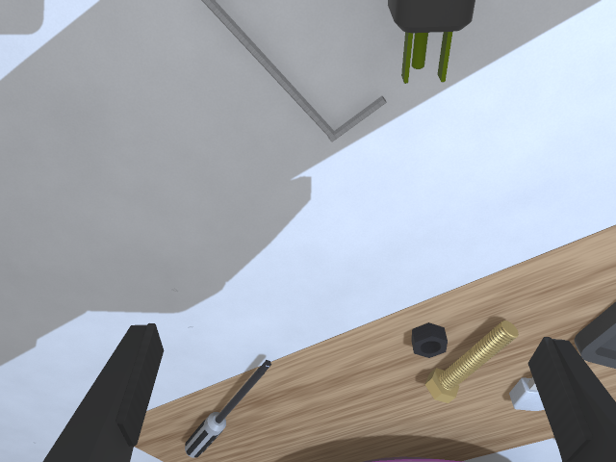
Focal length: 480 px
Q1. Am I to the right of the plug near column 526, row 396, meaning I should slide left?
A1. No.

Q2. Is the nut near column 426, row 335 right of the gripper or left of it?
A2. The nut near column 426, row 335 is positioned to the gripper's right.

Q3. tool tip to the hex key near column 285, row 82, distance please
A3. Measured from the fingertips, the hex key near column 285, row 82 is 115 millimeters away.

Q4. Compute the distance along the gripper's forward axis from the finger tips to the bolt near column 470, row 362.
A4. Depth-wise, along the approach, the bolt near column 470, row 362 lies in front of the fingers by 99 millimeters.

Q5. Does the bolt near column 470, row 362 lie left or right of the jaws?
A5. For alignment with the bolt near column 470, row 362, the direction of travel is right.

